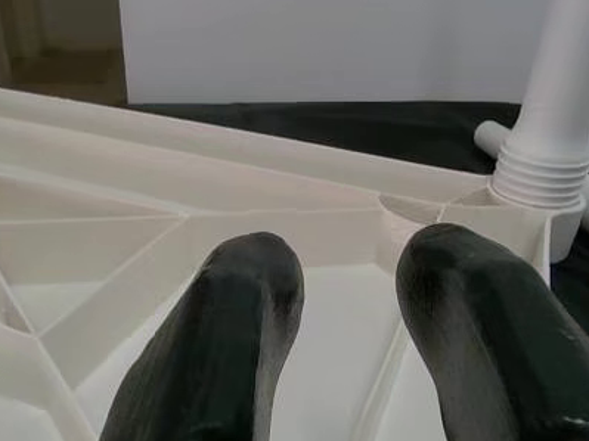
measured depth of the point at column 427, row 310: 8.8 centimeters.
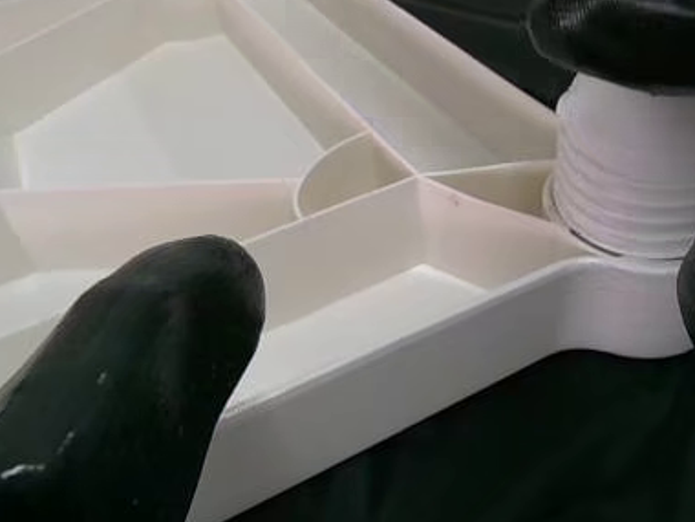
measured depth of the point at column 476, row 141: 24.4 centimeters.
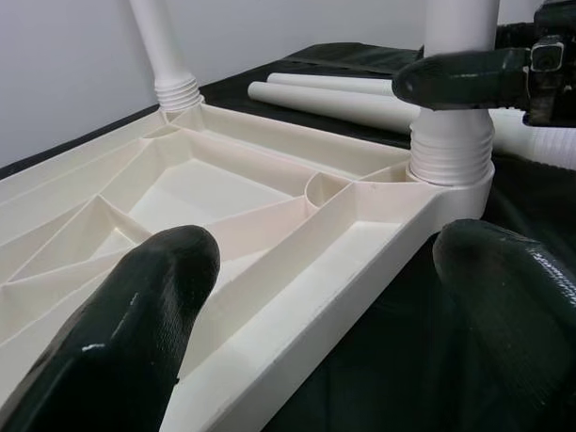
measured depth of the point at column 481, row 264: 8.1 centimeters.
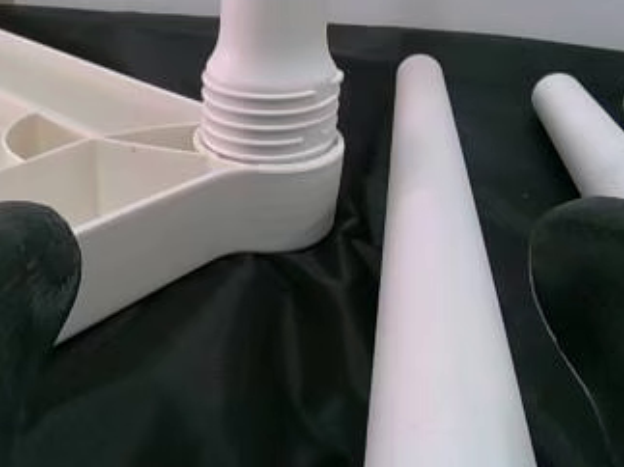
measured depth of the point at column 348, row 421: 20.8 centimeters.
